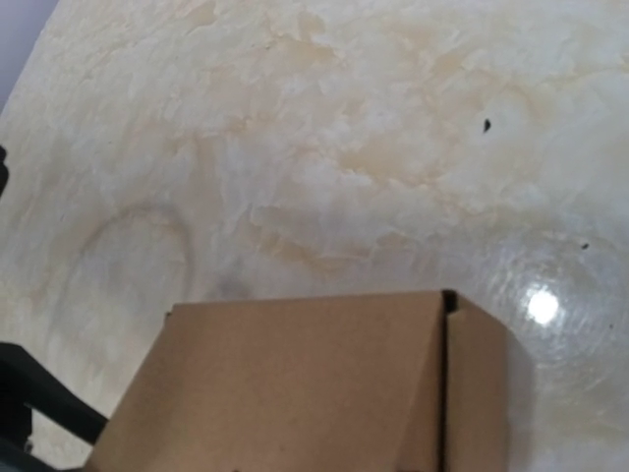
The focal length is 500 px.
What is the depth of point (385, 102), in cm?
23.6
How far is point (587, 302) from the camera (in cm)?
16.3
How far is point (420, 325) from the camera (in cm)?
13.4
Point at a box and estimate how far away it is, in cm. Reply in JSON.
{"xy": [361, 383], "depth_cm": 12.8}
